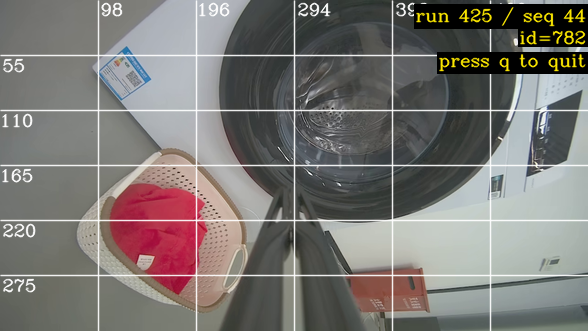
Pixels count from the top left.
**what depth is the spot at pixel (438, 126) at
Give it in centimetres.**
38.9 centimetres.

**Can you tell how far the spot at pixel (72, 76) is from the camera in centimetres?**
43.9 centimetres.

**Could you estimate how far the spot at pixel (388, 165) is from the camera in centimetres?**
46.8 centimetres.

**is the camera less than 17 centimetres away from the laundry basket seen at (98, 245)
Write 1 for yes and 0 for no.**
0

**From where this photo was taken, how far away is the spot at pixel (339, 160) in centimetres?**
50.9 centimetres.

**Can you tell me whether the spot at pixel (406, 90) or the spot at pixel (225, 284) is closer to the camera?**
The spot at pixel (406, 90).

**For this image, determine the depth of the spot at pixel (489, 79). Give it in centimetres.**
32.3 centimetres.

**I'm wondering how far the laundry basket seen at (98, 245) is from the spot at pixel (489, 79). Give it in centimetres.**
63.4 centimetres.

